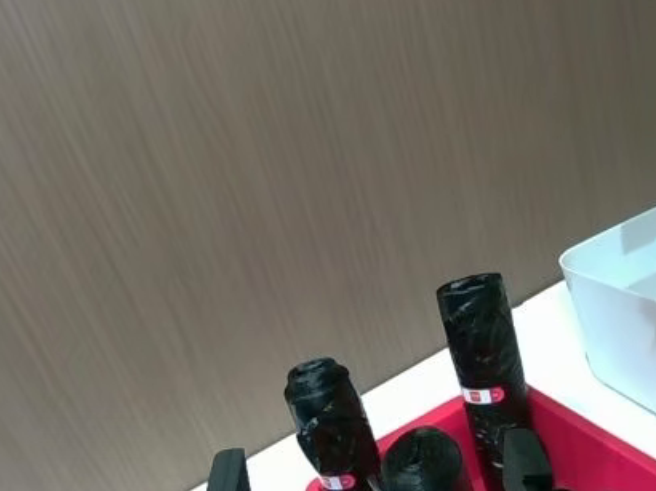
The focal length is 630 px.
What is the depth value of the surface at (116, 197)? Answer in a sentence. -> In camera coordinates, the surface at (116, 197) has a depth of 50.9 cm.
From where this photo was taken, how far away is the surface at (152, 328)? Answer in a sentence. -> From the lens, the surface at (152, 328) is about 53.9 cm away.
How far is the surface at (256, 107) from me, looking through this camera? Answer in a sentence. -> The distance between the lens and the surface at (256, 107) is 54.6 cm.
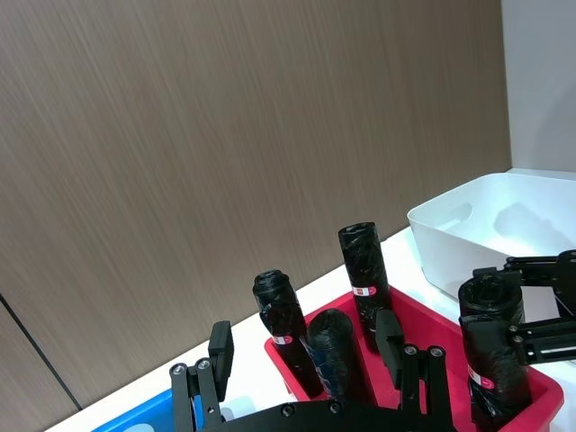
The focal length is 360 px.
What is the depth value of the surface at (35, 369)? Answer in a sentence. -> In camera coordinates, the surface at (35, 369) has a depth of 47.2 cm.
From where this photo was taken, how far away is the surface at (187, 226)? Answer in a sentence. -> From the lens, the surface at (187, 226) is about 53.3 cm away.
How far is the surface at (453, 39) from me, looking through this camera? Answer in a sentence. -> The distance between the lens and the surface at (453, 39) is 70.6 cm.
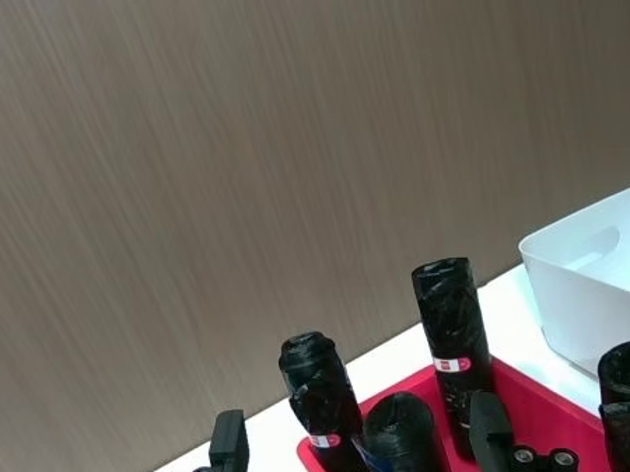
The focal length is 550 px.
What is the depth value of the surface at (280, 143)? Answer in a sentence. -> In camera coordinates, the surface at (280, 143) has a depth of 56.3 cm.
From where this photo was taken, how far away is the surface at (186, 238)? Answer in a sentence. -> From the lens, the surface at (186, 238) is about 53.9 cm away.
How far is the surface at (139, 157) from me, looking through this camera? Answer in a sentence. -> The distance between the lens and the surface at (139, 157) is 50.8 cm.
